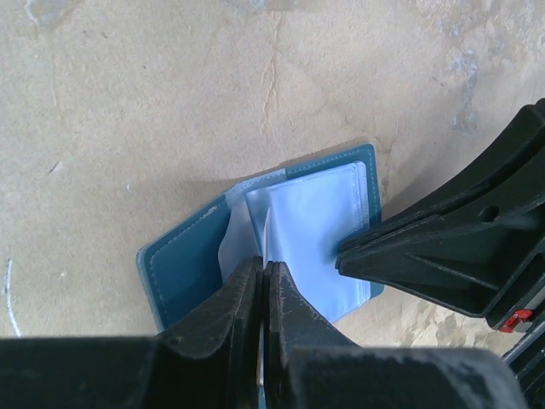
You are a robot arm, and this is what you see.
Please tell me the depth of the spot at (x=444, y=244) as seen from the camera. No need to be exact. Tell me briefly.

From the lens, the spot at (x=444, y=244) is about 7in away.

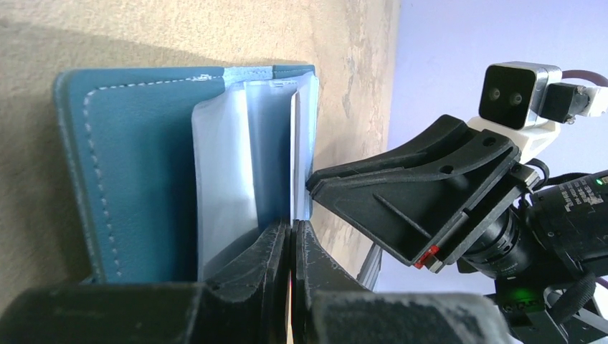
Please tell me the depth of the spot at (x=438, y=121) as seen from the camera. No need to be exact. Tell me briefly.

From the lens, the spot at (x=438, y=121) is about 9in away.

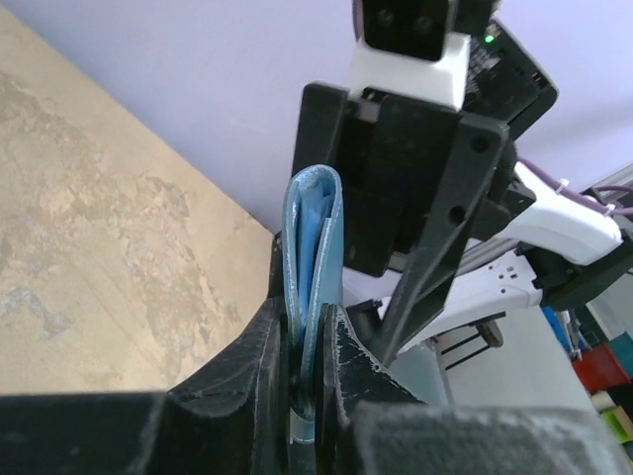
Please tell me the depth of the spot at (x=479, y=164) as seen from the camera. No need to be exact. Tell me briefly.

From the lens, the spot at (x=479, y=164) is about 7in away.

